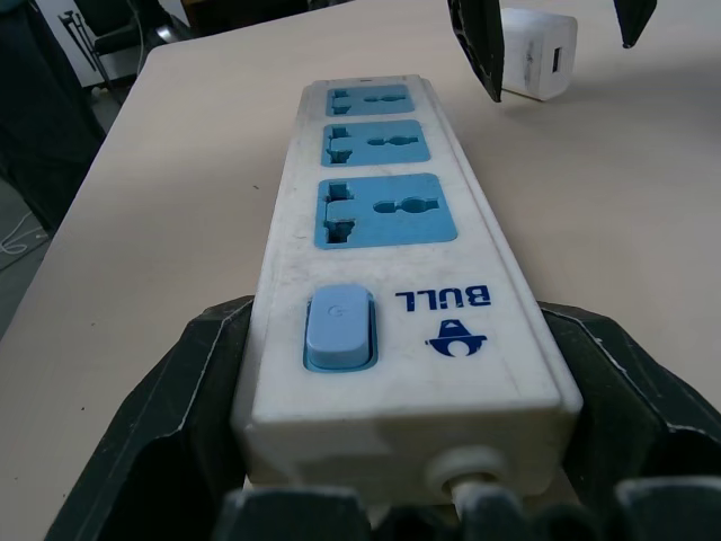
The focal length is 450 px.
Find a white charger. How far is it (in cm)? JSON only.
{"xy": [539, 38], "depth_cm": 21.5}
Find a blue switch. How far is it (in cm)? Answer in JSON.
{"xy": [339, 333], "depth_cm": 7.0}
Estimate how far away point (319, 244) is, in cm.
9.7
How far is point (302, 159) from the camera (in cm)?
13.3
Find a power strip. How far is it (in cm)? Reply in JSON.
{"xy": [403, 372], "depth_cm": 6.8}
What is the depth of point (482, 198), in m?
0.108
